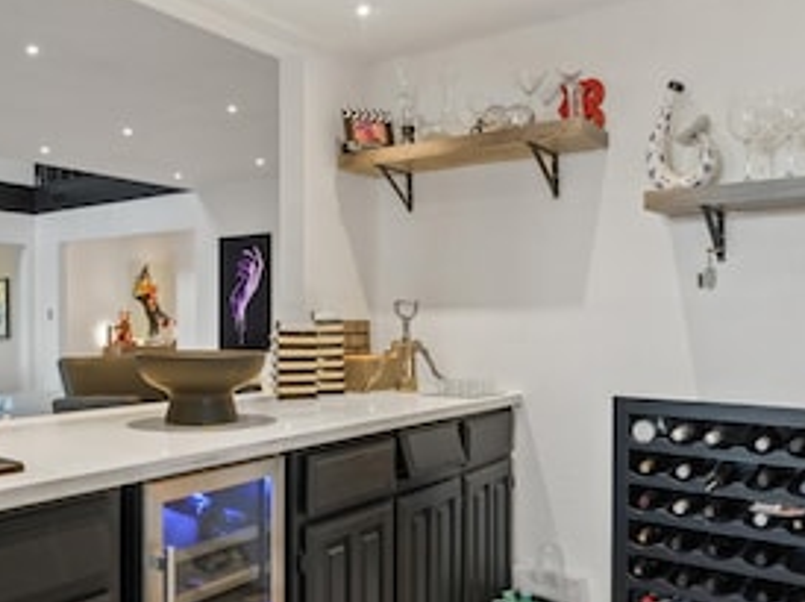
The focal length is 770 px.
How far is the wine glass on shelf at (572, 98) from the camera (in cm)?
270.7
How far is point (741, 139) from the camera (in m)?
2.354
